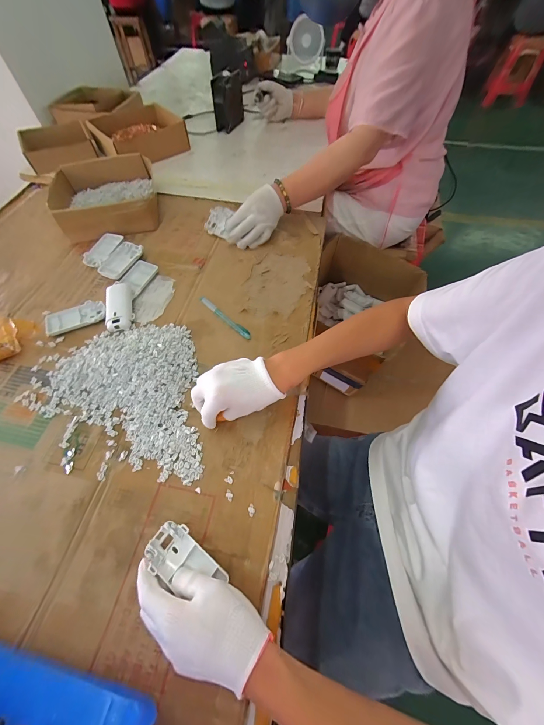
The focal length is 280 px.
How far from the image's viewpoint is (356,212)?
76.4 cm

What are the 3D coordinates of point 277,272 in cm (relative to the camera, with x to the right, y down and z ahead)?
(1.1, -18.4, 56.6)

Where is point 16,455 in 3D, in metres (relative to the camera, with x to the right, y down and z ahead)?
(-0.347, 0.127, 0.376)

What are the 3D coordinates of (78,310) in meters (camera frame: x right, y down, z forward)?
(-0.337, -0.091, 0.483)

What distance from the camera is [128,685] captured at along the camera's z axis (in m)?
0.27

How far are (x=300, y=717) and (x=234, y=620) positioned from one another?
8.3cm

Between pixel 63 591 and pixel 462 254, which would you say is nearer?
pixel 63 591

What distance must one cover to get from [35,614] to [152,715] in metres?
0.16

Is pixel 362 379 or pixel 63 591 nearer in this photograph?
pixel 63 591

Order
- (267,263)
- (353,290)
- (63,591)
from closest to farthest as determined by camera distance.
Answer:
(63,591)
(267,263)
(353,290)

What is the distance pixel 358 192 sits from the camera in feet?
2.44

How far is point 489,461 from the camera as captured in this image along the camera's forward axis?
0.917 feet

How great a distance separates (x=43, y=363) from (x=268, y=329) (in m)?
0.36

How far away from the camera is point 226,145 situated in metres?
0.78

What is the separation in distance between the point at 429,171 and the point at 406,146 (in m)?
0.12

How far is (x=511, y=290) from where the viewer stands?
0.27 m

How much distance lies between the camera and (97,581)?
1.006 feet

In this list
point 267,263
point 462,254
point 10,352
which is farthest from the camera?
point 462,254

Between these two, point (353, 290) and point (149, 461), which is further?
point (353, 290)

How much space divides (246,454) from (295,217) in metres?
0.54

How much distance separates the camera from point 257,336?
0.48 metres

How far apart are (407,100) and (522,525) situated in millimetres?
718

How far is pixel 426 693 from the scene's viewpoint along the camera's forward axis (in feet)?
1.25
